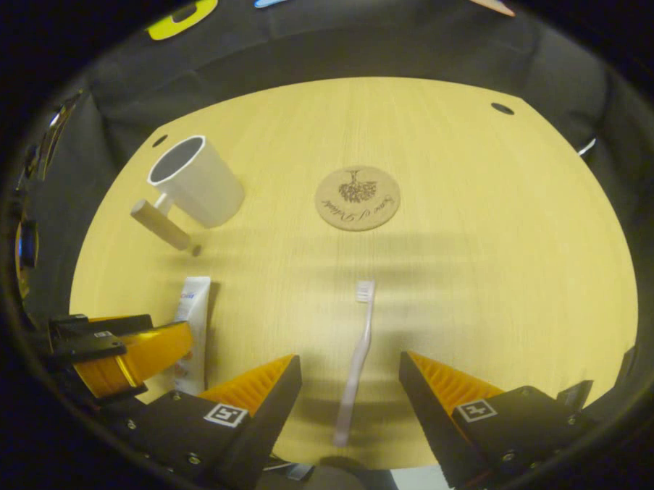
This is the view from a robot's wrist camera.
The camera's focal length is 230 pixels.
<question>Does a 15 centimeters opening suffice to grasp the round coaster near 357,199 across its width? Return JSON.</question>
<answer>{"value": true}</answer>
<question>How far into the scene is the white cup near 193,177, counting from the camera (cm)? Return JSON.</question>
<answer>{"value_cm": 15.9}</answer>
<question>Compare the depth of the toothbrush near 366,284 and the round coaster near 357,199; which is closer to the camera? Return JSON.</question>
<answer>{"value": "toothbrush"}</answer>
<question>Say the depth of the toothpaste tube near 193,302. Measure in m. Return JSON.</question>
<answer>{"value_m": 0.173}</answer>
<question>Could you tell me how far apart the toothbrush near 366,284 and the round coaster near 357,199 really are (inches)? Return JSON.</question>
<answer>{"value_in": 3.8}</answer>
